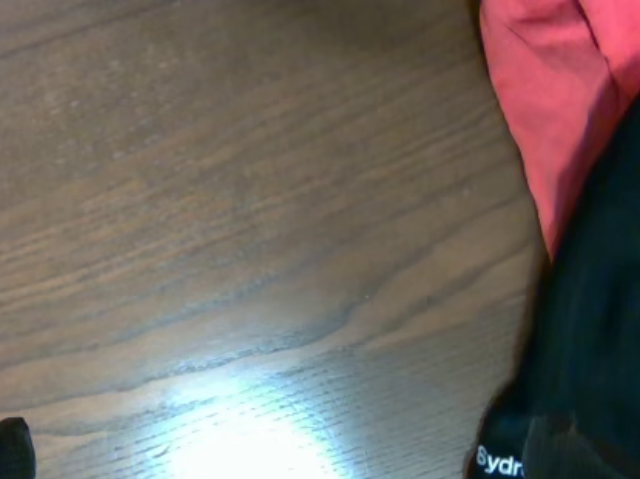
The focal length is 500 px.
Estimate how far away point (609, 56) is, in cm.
22.1
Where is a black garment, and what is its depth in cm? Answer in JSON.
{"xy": [634, 368], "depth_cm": 23.4}
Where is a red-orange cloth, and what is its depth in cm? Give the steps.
Pixel: (576, 51)
Endpoints: (483, 40), (618, 121)
Span in pixels = √((618 - 483)² + (121 - 40)²) = 157 px
Real span ≈ 7.3 cm
Distance = focal length × real span / span in pixels = 500 × 7.3 / 157 = 23.2 cm
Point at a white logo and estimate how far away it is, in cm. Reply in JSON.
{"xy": [506, 464], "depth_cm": 25.0}
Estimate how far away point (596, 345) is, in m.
0.23
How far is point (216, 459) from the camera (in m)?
0.27
